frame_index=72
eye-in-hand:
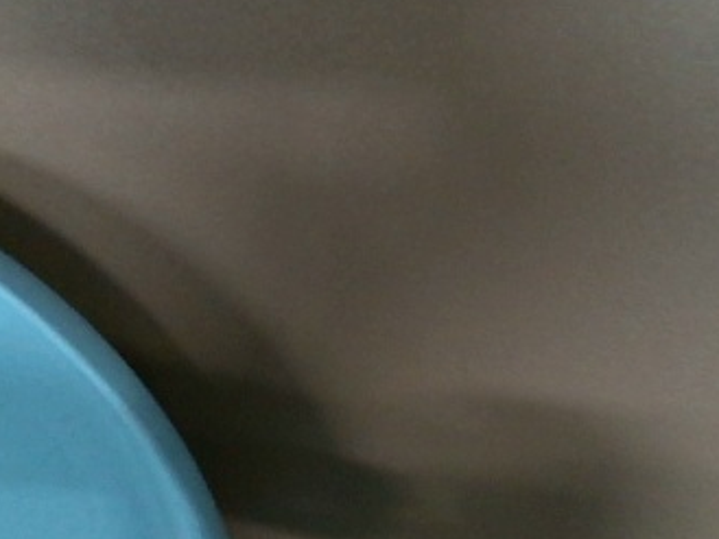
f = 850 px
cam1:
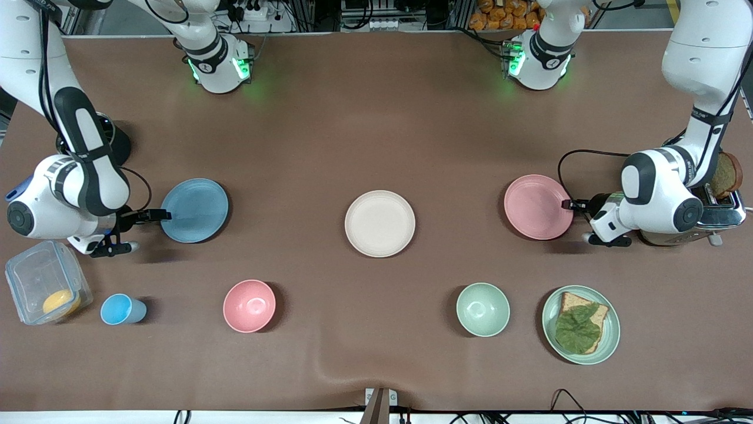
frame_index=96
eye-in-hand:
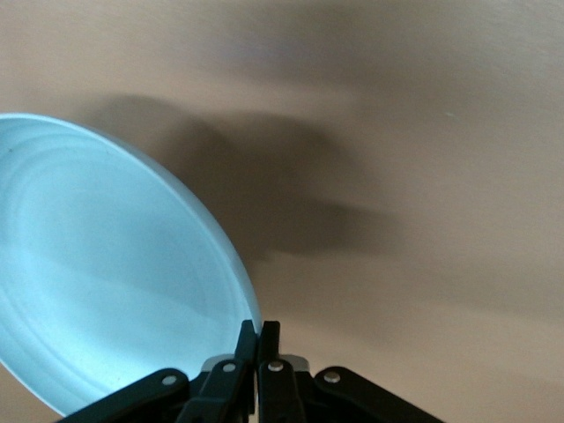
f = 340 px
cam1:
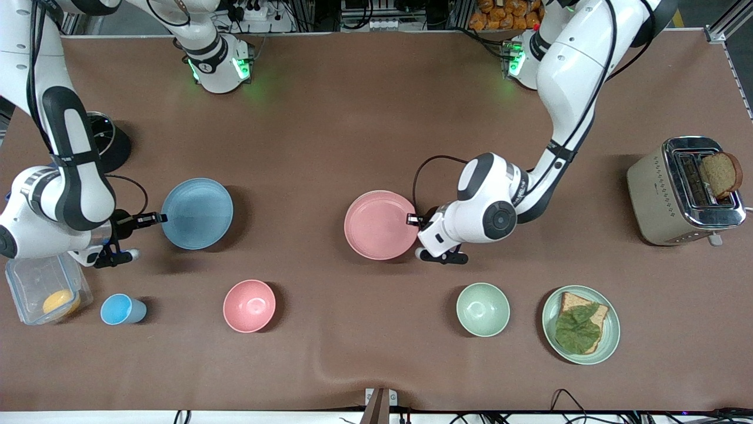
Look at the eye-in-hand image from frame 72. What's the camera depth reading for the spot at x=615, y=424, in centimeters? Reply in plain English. The distance between the camera and the spot at x=615, y=424 comes out to 15.6cm.
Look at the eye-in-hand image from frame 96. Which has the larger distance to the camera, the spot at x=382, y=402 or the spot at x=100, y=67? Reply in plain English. Out of the spot at x=382, y=402 and the spot at x=100, y=67, the one further from the camera is the spot at x=100, y=67.
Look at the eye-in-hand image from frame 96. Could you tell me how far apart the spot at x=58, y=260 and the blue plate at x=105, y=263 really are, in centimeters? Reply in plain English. The segment joining the spot at x=58, y=260 and the blue plate at x=105, y=263 has a length of 3.2cm.
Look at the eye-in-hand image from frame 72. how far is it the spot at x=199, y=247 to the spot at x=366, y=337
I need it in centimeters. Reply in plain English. Between the spot at x=199, y=247 and the spot at x=366, y=337, the distance is 3.5cm.
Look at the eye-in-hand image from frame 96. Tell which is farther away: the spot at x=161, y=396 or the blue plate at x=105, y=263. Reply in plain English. When the spot at x=161, y=396 and the blue plate at x=105, y=263 are compared by camera distance, the farther is the blue plate at x=105, y=263.
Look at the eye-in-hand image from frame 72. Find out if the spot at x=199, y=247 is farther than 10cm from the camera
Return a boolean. true
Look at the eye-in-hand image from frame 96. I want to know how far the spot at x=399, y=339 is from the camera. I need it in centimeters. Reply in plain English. The spot at x=399, y=339 lies at roughly 23.3cm from the camera.
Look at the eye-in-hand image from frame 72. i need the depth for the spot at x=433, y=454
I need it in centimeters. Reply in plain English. From where the picture was taken, the spot at x=433, y=454 is about 16.5cm away.
